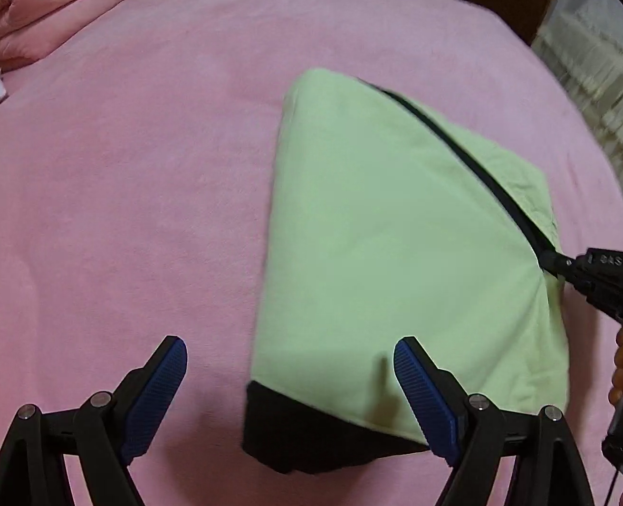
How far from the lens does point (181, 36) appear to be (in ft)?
1.25

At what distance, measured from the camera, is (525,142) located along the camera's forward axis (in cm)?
30.6

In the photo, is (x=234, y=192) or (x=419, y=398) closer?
(x=419, y=398)

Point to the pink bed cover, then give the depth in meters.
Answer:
(137,187), 0.237 meters

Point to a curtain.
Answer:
[607, 97]

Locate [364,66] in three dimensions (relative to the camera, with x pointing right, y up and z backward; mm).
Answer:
(78, 256, -341)

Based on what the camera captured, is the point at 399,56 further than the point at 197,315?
Yes

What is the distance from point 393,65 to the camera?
0.35 meters

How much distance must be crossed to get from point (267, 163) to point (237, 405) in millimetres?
201

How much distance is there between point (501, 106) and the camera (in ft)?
1.11

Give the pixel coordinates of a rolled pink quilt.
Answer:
(46, 26)

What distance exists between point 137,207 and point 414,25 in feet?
2.02

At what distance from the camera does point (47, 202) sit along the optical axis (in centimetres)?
22.6

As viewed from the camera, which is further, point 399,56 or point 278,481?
point 399,56

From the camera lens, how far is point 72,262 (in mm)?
201

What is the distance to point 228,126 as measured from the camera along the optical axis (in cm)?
27.4

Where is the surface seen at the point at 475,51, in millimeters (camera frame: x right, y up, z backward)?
(351, 417, -427)

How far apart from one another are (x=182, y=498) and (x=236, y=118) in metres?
0.35

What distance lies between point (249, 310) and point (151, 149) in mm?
201

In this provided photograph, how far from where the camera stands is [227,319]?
0.642 ft
